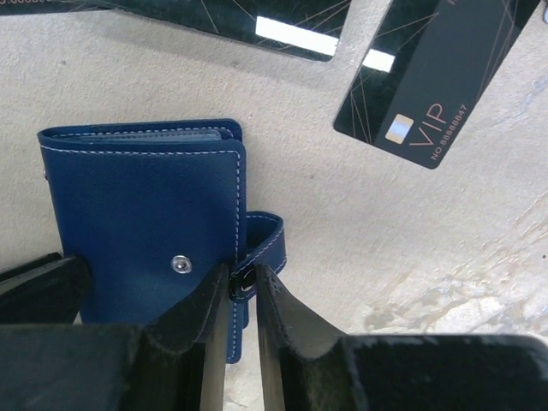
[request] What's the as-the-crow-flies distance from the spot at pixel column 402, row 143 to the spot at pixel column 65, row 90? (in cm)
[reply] About 13.6 cm
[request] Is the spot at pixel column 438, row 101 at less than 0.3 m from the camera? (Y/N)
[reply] Y
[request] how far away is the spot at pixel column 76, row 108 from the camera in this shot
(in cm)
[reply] About 13.5 cm
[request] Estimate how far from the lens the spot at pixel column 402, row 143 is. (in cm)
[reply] About 16.3 cm
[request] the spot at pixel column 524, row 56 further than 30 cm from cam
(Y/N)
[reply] N
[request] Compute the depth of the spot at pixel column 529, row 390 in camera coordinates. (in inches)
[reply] About 1.2 in
